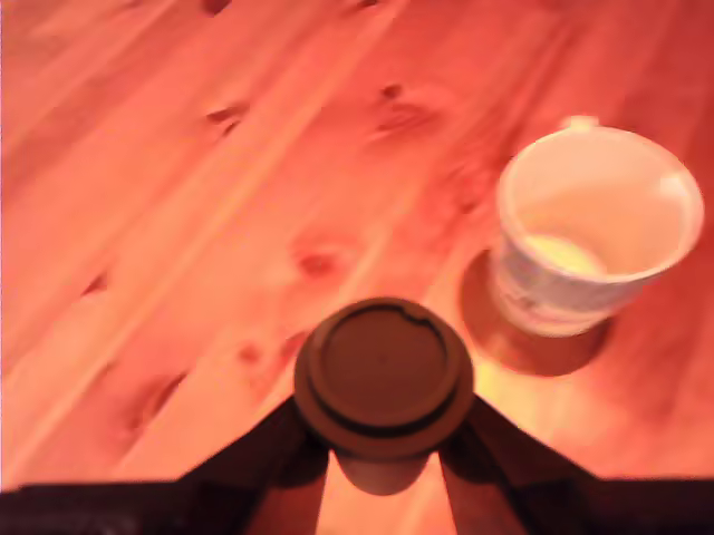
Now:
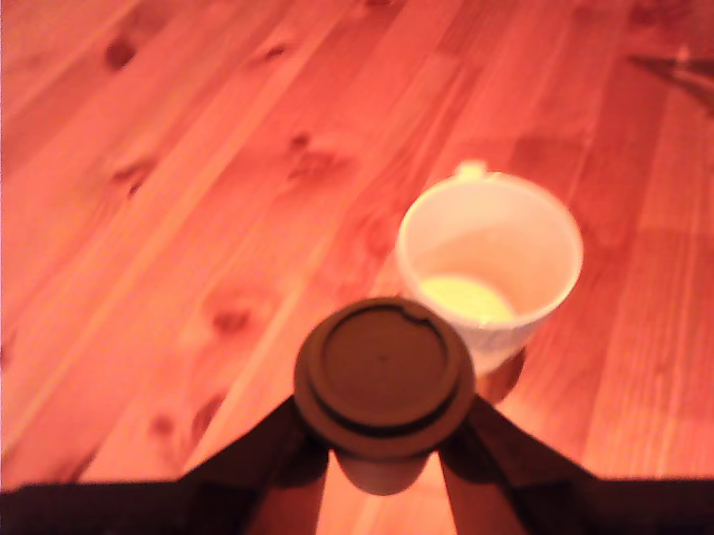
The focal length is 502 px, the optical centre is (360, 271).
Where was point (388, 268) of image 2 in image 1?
[475, 225]
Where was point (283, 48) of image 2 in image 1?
out of view
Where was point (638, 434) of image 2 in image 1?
out of view
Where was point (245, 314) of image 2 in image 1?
[330, 259]
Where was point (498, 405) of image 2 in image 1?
[582, 369]
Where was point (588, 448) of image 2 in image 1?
[675, 420]
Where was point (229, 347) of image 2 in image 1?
[313, 288]
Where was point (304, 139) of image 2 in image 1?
[393, 91]
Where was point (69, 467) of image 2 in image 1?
[164, 383]
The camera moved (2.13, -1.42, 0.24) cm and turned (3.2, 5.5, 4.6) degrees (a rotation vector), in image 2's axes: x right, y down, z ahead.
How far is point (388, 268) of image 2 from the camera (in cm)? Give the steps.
Match in image 1: (475, 225)
Lens distortion: small
Without the rotation = (475, 225) rotated by (-3.2, -5.5, -4.6) degrees = (422, 247)
Parallax in x = 422 - 388 = 34 px
Pixels from centre = 422 - 360 = 62 px
Depth = (focal length · move right - pixels from centre · move ahead) / parallax = (502 · 2.13 - 62 · 0.24) / 34 = (1069.26 - 14.88) / 34 = 1054.38 / 34 = 31.0 cm
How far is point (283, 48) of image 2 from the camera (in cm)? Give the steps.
Match in image 1: out of view, so can't triangulate
Depth ≈ 43.1 cm
